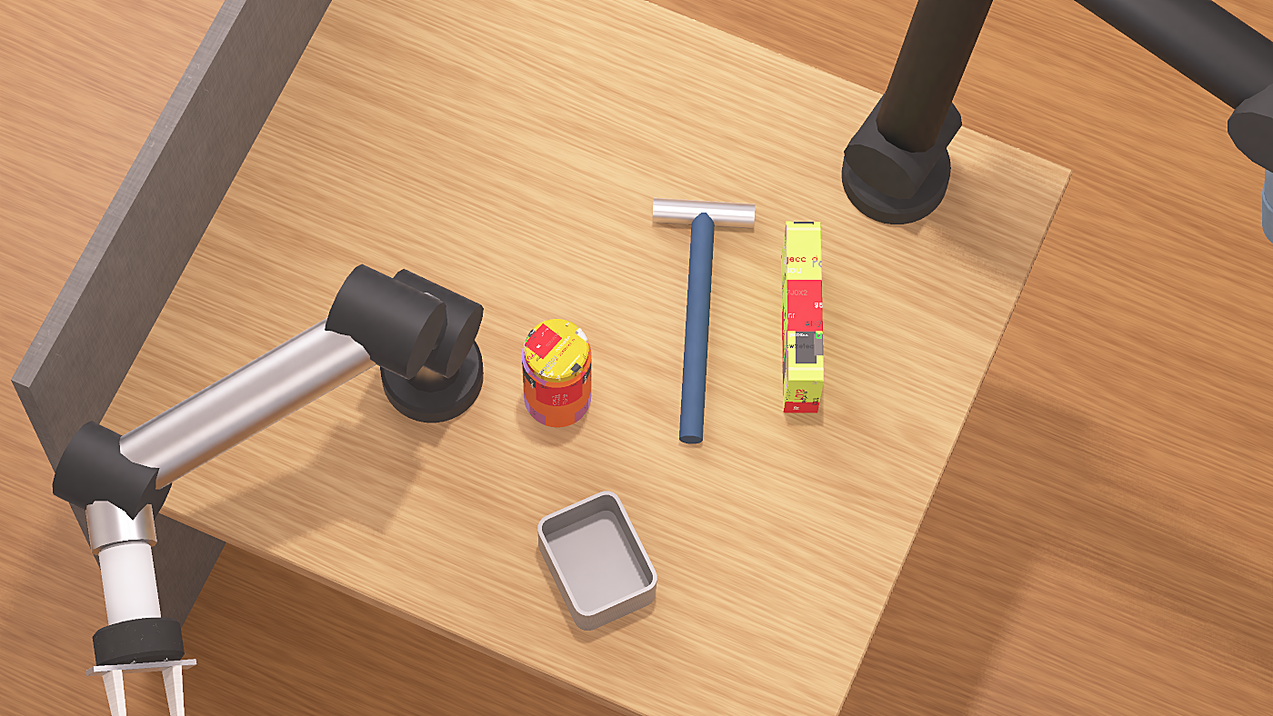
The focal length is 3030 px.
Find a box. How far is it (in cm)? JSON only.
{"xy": [802, 317], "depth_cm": 315.5}
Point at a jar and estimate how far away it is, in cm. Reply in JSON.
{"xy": [556, 372], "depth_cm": 307.7}
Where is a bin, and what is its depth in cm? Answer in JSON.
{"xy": [596, 561], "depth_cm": 314.6}
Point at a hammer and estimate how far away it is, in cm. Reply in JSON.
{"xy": [698, 294], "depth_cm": 323.7}
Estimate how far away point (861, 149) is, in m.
3.196
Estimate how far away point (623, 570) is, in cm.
314.2
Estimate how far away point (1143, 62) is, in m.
4.189
